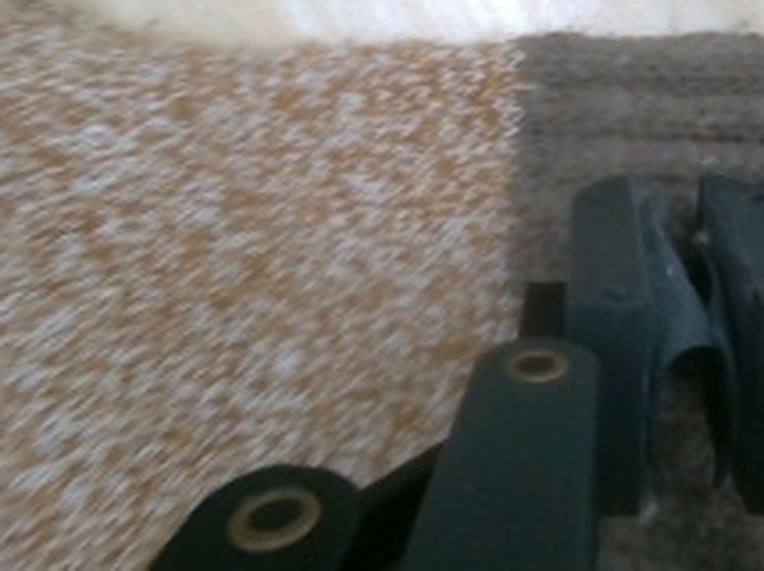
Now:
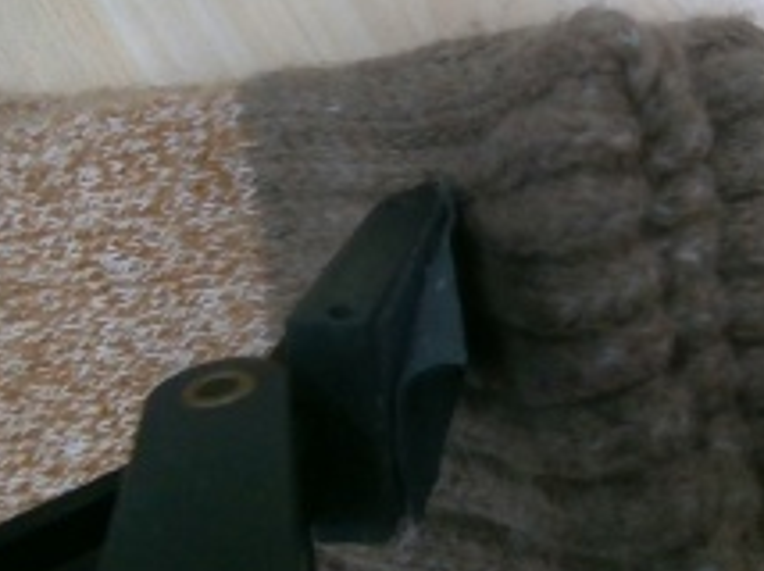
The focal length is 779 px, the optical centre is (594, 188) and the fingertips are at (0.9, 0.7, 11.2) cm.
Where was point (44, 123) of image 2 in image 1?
[288, 52]
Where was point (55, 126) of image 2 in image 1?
[306, 56]
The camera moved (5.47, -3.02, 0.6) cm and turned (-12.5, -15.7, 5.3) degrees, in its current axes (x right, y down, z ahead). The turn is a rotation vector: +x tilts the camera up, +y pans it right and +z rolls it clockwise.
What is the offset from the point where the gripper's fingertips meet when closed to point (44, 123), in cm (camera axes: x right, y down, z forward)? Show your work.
Match in image 1: (288, 52)
Lens distortion: small
Corrected for the turn = (288, 52) rotated by (12.5, 15.7, -5.3) degrees = (487, -98)
Disparity in x = 487 - 44 = 443 px
Pixels from centre = 487 - 594 = -107 px
Depth = (focal length * move right - pixels from centre * move ahead) / disparity = (779 * 5.47 - (-107) * 0.6) / 443 = (4261.13 - (-64.2)) / 443 = 4325.33 / 443 = 9.8 cm
Right of the camera = (x - centre x) * depth / focal length = (44 - 594) * 9.8 / 779 = -6.9 cm
Down from the camera = (y - centre y) * depth / focal length = (123 - 188) * 9.8 / 779 = -0.8 cm
From the fingertips = (right, down, depth) - fingertips = (-6.9, -0.8, 9.8) - (0.9, 0.7, 11.2) = (-7.8, -1.5, -1.4) cm
Between the fingers? no
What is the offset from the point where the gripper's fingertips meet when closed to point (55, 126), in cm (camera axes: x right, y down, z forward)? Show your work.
Match in image 1: (306, 56)
Lens distortion: small
Corrected for the turn = (306, 56) rotated by (12.5, 15.7, -5.3) degrees = (504, -97)
Disparity in x = 504 - 55 = 449 px
Pixels from centre = 504 - 594 = -90 px
Depth = (focal length * move right - pixels from centre * move ahead) / disparity = (779 * 5.47 - (-90) * 0.6) / 449 = (4261.13 - (-54)) / 449 = 4315.13 / 449 = 9.6 cm
Right of the camera = (x - centre x) * depth / focal length = (55 - 594) * 9.6 / 779 = -6.6 cm
Down from the camera = (y - centre y) * depth / focal length = (126 - 188) * 9.6 / 779 = -0.8 cm
From the fingertips = (right, down, depth) - fingertips = (-6.6, -0.8, 9.6) - (0.9, 0.7, 11.2) = (-7.5, -1.5, -1.6) cm
Between the fingers? no
